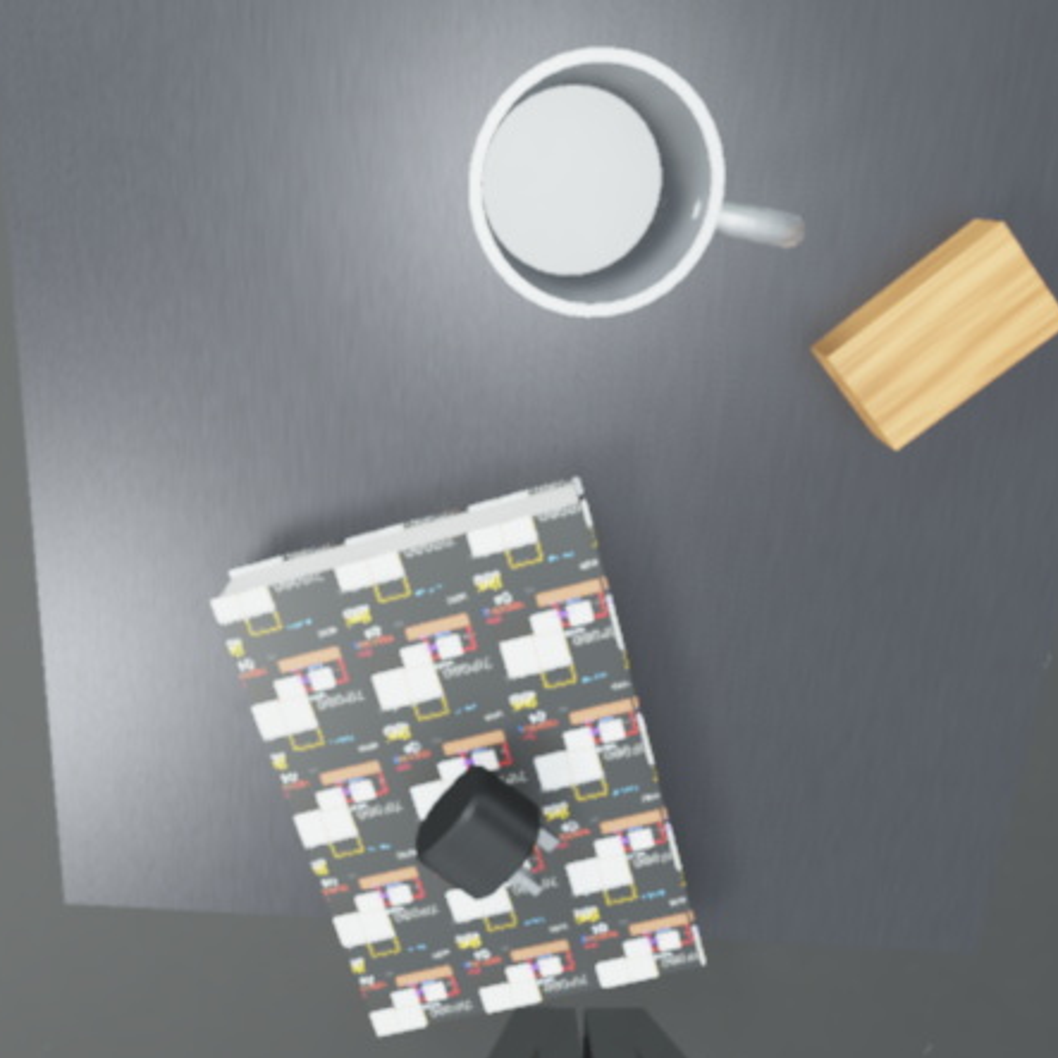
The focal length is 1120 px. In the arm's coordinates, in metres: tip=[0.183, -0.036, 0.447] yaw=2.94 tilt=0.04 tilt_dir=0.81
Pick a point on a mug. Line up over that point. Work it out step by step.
Mug: pixel (605, 185)
Going straight down, the gripper lands at: (507, 356)
Error right in the image ≈ 0.034 m
Error up in the image ≈ 0.064 m
Image right, in the arm's axes = (cos(yaw), sin(yaw)) = (cos(2.94), sin(2.94)) = (-0.980, 0.200)
Image up, in the arm's axes = (-sin(yaw), cos(yaw)) = (-0.200, -0.980)
Move = error right × image right + error up × image up = 0.034 × (-0.980, 0.200) + 0.064 × (-0.200, -0.980) = (-0.046, -0.056) m
Target = tip + move = (0.183, -0.036) + (-0.046, -0.056) = (0.137, -0.092) m
Distance to move = √((-0.046)² + (-0.056)²) = 0.072 m
Lined up to begin with (within 0.02 m)? 0.072 ≥ 0.02, so no
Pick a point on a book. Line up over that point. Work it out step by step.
Book: pixel (447, 693)
Going straight down, the gripper lands at: (507, 356)
Error right in the image ≈ -0.023 m
Error up in the image ≈ -0.129 m
Image right, in the arm's axes = (cos(yaw), sin(yaw)) = (cos(2.94), sin(2.94)) = (-0.980, 0.200)
Image up, in the arm's axes = (-sin(yaw), cos(yaw)) = (-0.200, -0.980)
Move = error right × image right + error up × image up = -0.023 × (-0.980, 0.200) + (-0.129) × (-0.200, -0.980) = (0.048, 0.122) m
Target = tip + move = (0.183, -0.036) + (0.048, 0.122) = (0.231, 0.086) m
Distance to move = √(0.048² + 0.122²) = 0.131 m
Lined up to begin with (within 0.02 m)? 0.131 ≥ 0.02, so no
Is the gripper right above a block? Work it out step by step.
Block: pixel (939, 333)
Going straight down, the gripper lands at: (507, 356)
Error right in the image ≈ 0.156 m
Error up in the image ≈ 0.014 m
Image right, in the arm's axes = (cos(yaw), sin(yaw)) = (cos(2.94), sin(2.94)) = (-0.980, 0.200)
Image up, in the arm's axes = (-sin(yaw), cos(yaw)) = (-0.200, -0.980)
Move = error right × image right + error up × image up = 0.156 × (-0.980, 0.200) + 0.014 × (-0.200, -0.980) = (-0.156, 0.017) m
Target = tip + move = (0.183, -0.036) + (-0.156, 0.017) = (0.027, -0.019) m
Distance to move = √((-0.156)² + 0.017²) = 0.157 m
Lined up (within 0.02 m)? 0.157 ≥ 0.02, so no
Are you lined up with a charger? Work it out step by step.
Charger: pixel (483, 834)
Going straight down, the gripper lands at: (507, 356)
Error right in the image ≈ -0.007 m
Error up in the image ≈ -0.169 m
Image right, in the arm's axes = (cos(yaw), sin(yaw)) = (cos(2.94), sin(2.94)) = (-0.980, 0.200)
Image up, in the arm's axes = (-sin(yaw), cos(yaw)) = (-0.200, -0.980)
Move = error right × image right + error up × image up = -0.007 × (-0.980, 0.200) + (-0.169) × (-0.200, -0.980) = (0.041, 0.164) m
Target = tip + move = (0.183, -0.036) + (0.041, 0.164) = (0.224, 0.128) m
Distance to move = √(0.041² + 0.164²) = 0.169 m
Lined up (within 0.02 m)? 0.169 ≥ 0.02, so no
